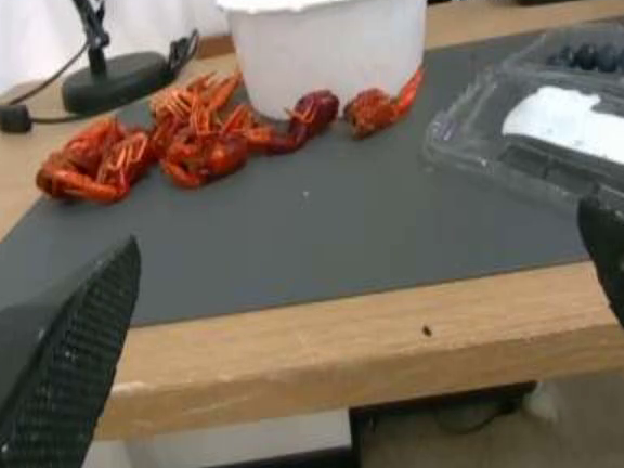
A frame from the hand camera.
Estimate the distance between the camera and the white bowl at 327,41. Measure in inches. Digits only.
Answer:
17.7
Which lies at the greater depth: the point at 68,112 or the point at 143,348?
Answer:
point at 68,112
Am I right that the point at 363,9 is closer to the camera than the point at 553,399, or not? True or false?
Answer:
true
checking depth order, the point at 400,381 or the point at 316,134 nearer the camera?
Answer:
point at 400,381
